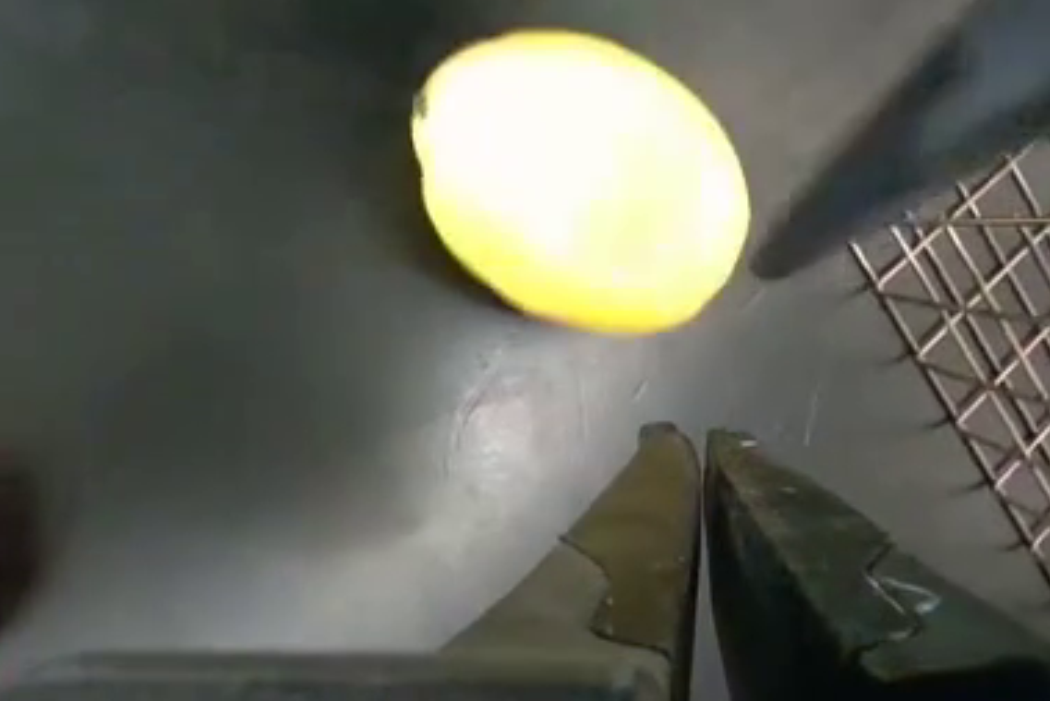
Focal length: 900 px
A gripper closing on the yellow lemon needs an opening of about 8.0 cm.
